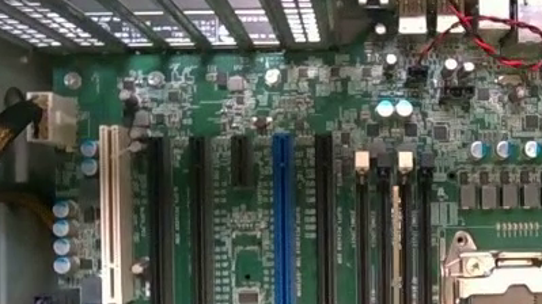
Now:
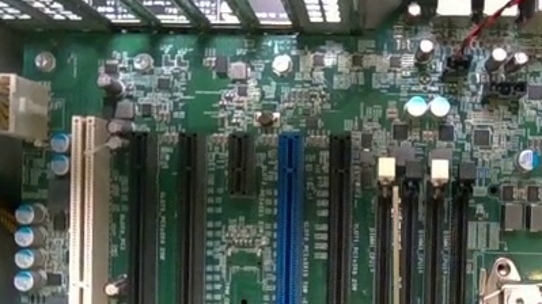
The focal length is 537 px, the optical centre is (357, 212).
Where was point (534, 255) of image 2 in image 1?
[487, 228]
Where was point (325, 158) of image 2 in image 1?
[311, 153]
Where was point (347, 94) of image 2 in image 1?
[327, 100]
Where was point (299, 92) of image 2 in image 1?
[288, 100]
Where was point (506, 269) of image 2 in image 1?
[464, 240]
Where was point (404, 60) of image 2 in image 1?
[373, 70]
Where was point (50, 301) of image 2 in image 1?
[84, 283]
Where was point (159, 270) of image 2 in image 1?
[175, 252]
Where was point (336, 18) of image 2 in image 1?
[316, 38]
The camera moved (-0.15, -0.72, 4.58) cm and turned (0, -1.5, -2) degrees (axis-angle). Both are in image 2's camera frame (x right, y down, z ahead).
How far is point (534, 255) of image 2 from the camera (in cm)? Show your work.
Same point in image 1: (487, 228)
Lens distortion: small
With the camera's turn undone = (487, 228) rotated by (0, 1.5, 2) degrees = (501, 233)
Shift in x = 501 − 534 = -33 px
Pixels from centre = 501 − 357 = 144 px
Depth = (focal length × move right − pixels from centre × move ahead) / shift = (537 × (-0.15) − 144 × 4.58) / (-33) = (-80.55 − 659.52) / (-33) = -740.07 / (-33) = 22.4 cm
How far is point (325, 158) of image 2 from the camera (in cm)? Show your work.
Same point in image 1: (311, 153)
Lens distortion: small
With the camera's turn undone = (311, 153) rotated by (0, 1.5, 2) degrees = (327, 152)
Shift in y = 152 − 158 = -6 px, too small to triangulate
Estimated depth ≈ 22.4 cm
